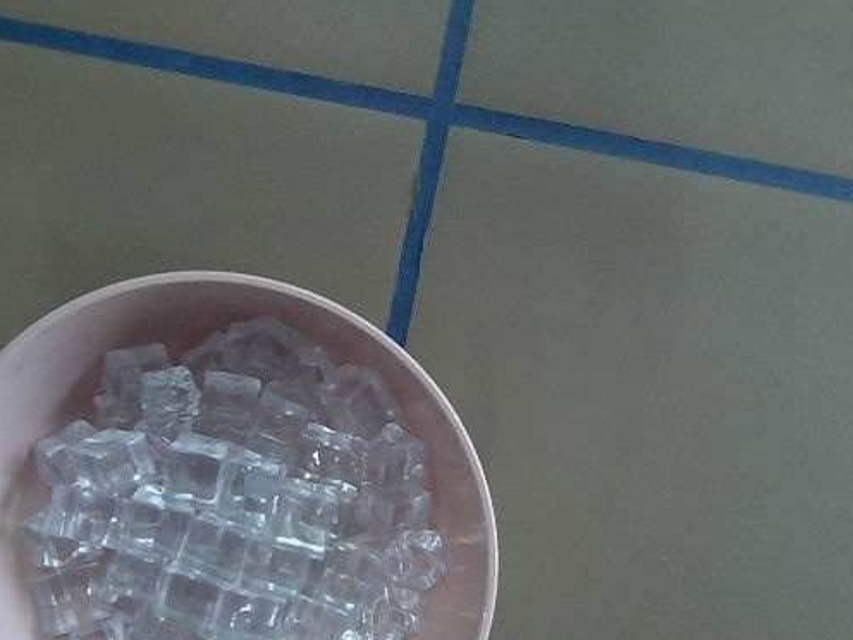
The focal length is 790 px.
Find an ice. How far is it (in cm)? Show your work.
Location: (50, 449)
Edge pixels: (46, 483), (69, 424)
Size in pixels = √((69 − 46)² + (483 − 424)²) = 63 px
Real size ≈ 2.6 cm
Depth = focal length × real size / size in pixels = 790 × 2.6 / 63 = 32.6 cm
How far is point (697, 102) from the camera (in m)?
0.36
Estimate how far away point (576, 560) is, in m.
0.37
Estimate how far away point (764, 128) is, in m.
0.36
